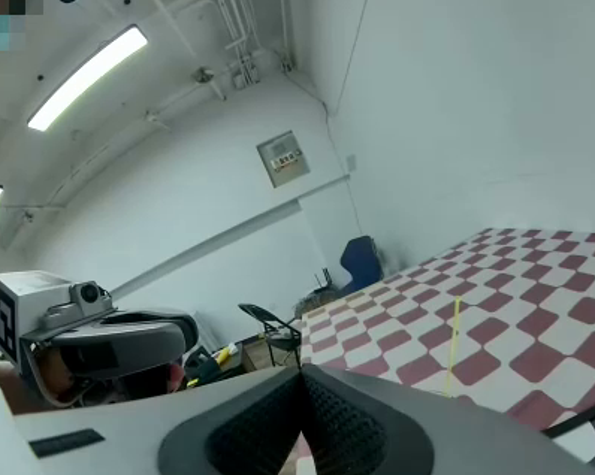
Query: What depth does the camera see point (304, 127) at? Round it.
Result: 2.60 m
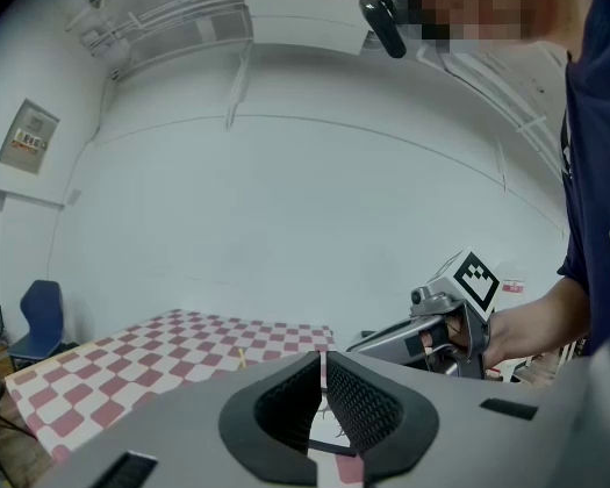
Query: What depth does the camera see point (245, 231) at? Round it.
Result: 1.04 m
